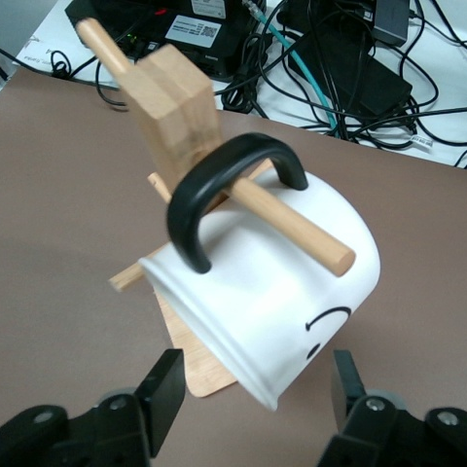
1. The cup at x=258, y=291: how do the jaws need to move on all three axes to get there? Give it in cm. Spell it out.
right zero centimetres, up four centimetres, back zero centimetres
